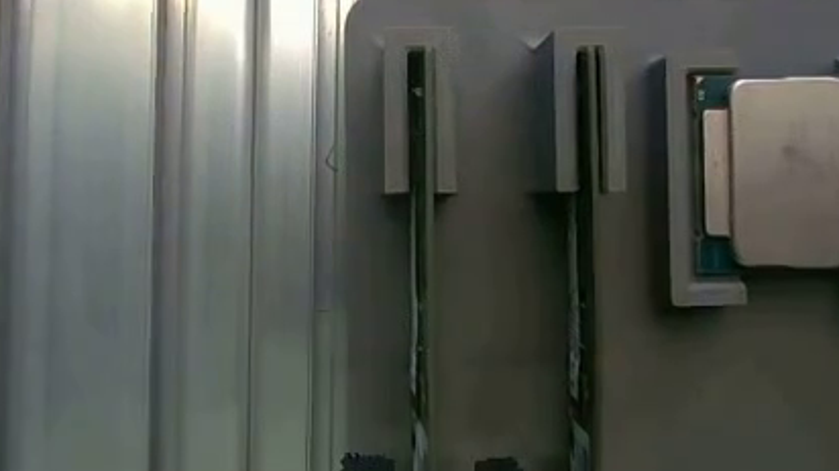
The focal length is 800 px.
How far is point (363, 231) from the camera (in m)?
0.193
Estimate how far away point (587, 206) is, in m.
0.170
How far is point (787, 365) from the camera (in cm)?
19.2
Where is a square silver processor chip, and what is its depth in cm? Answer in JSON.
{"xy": [811, 143], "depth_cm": 18.0}
